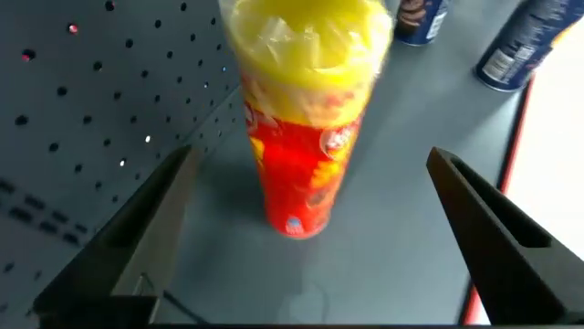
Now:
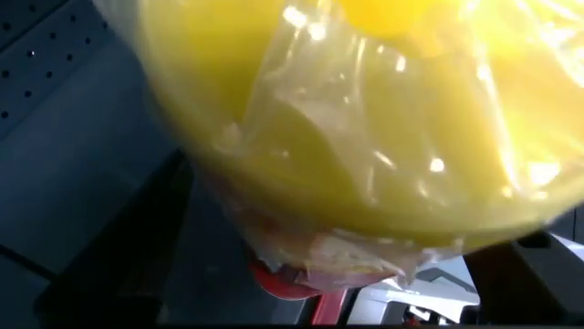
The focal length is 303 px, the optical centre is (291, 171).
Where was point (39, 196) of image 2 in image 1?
[202, 260]
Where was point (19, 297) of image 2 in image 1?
out of view
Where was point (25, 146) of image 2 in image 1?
[189, 213]
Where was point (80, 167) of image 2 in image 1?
[233, 237]
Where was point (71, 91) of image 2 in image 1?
[222, 165]
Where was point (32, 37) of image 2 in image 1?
[206, 125]
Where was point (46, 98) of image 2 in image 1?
[203, 170]
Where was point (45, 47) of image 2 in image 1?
[211, 131]
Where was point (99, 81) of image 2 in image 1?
[242, 157]
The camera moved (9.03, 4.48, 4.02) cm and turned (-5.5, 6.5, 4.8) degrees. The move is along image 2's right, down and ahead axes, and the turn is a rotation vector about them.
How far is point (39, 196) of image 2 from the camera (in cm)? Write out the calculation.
In image 1: (202, 260)
Lens distortion: small
Without the rotation = (202, 260) rotated by (5.5, -6.5, -4.8) degrees = (173, 241)
Shift in x = 173 - 39 = 134 px
Pixels from centre = 173 - 291 = -118 px
Depth = (focal length * move right - pixels from centre * move ahead) / shift = (303 * 9.03 - (-118) * 4.02) / 134 = (2736.09 - (-474.36)) / 134 = 3210.45 / 134 = 24.0 cm
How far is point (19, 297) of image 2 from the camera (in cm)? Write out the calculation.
In image 1: out of view, so can't triangulate
Estimated depth: about 20.7 cm
